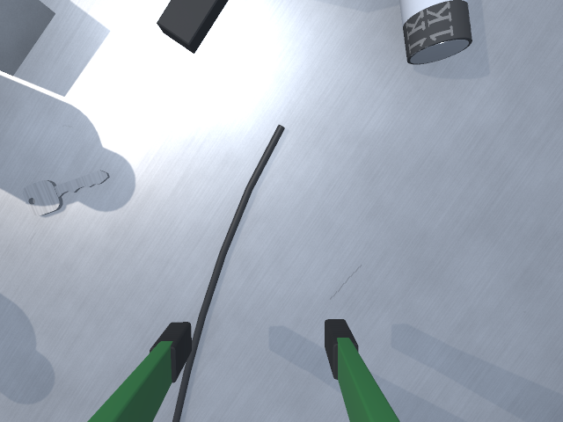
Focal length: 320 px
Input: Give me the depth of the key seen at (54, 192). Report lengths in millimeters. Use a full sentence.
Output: The key seen at (54, 192) lies at roughly 192 millimeters from the camera.
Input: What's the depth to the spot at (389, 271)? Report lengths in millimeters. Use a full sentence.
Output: Along the camera's viewing axis, the spot at (389, 271) is 204 millimeters out.
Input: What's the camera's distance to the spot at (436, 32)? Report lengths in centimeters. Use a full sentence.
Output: The distance from the camera to the spot at (436, 32) is 16.4 centimeters.
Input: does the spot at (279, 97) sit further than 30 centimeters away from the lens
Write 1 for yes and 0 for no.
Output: 0
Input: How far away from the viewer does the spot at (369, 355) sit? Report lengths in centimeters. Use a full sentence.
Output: The spot at (369, 355) lies at roughly 20.7 centimeters from the camera.
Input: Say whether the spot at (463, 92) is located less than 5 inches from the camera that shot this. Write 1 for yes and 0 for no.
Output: 0
